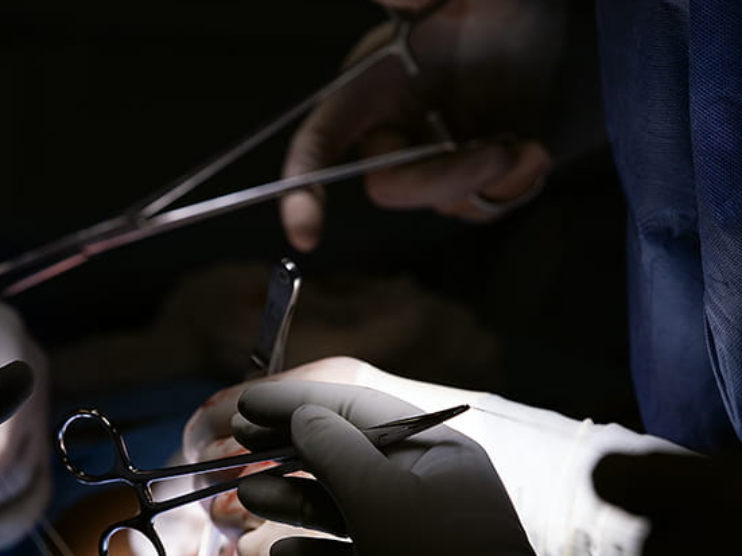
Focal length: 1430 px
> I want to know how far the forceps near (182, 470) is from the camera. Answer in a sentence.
Its depth is about 50.3 centimetres.
